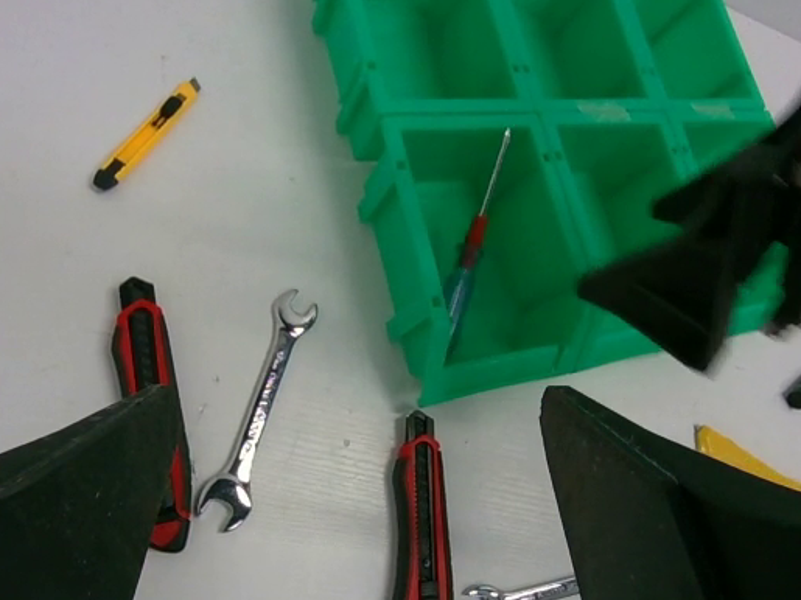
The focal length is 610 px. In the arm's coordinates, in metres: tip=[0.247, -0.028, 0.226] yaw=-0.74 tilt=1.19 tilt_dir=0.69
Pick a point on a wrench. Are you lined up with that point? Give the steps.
Wrench: at (227, 487)
Spot straight below the gripper: (247, 465)
Error right in the picture ≈ -0.010 m
Error up in the picture ≈ -0.012 m
Picture right, in the arm's axes = (cos(yaw), sin(yaw)) = (cos(-0.74), sin(-0.74)) = (0.738, -0.674)
Picture up, in the arm's axes = (-sin(yaw), cos(yaw)) = (0.674, 0.738)
Move = error right * picture right + error up * picture up = -0.010 * (0.738, -0.674) + (-0.012) * (0.674, 0.738) = (-0.015, -0.002) m
New position = tip + move = (0.247, -0.028) + (-0.015, -0.002) = (0.232, -0.030) m
Length of the move = sqrt((-0.015)^2 + (-0.002)^2) = 0.015 m
Lined up (within 0.02 m)? 0.015 < 0.02, so yes
